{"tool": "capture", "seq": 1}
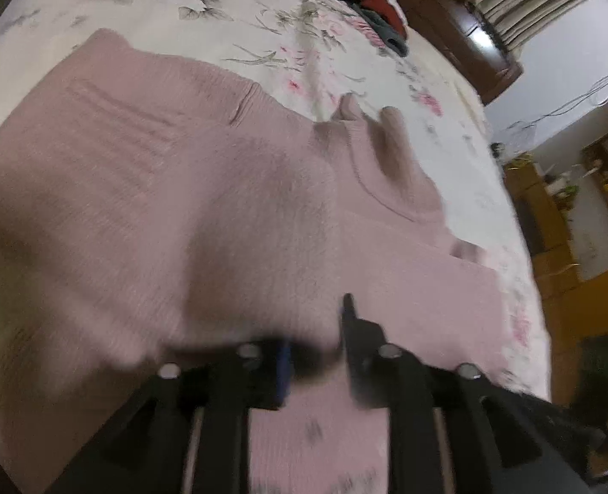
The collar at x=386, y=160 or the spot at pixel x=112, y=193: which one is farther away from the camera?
the collar at x=386, y=160
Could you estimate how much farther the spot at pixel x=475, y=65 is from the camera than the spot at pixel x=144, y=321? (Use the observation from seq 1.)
around 967 millimeters
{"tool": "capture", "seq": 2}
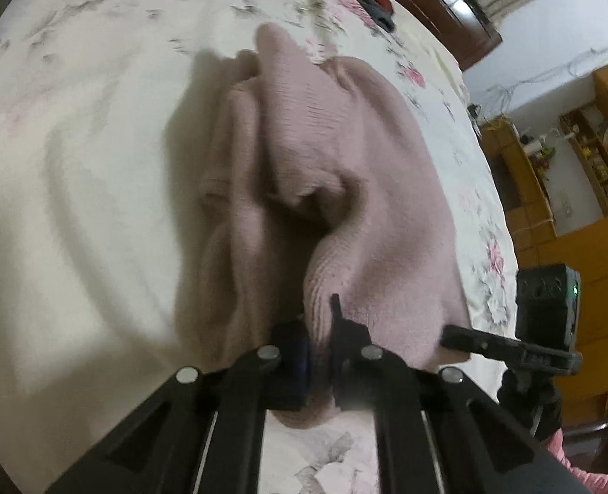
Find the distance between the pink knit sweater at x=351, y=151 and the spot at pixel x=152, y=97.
around 142 millimeters
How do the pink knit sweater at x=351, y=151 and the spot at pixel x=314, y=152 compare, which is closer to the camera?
the spot at pixel x=314, y=152
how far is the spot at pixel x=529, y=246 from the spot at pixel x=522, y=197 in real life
around 403 millimeters
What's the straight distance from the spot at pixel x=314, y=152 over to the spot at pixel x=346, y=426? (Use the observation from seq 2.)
around 174 millimeters
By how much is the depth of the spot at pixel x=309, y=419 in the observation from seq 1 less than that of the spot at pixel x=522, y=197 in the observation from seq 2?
1319 millimeters
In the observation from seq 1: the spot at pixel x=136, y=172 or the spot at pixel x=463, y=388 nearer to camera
the spot at pixel x=463, y=388
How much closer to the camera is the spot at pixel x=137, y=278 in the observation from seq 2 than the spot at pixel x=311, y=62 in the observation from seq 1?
152 millimeters
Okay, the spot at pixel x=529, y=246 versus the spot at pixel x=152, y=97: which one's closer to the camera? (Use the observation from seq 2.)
the spot at pixel x=152, y=97
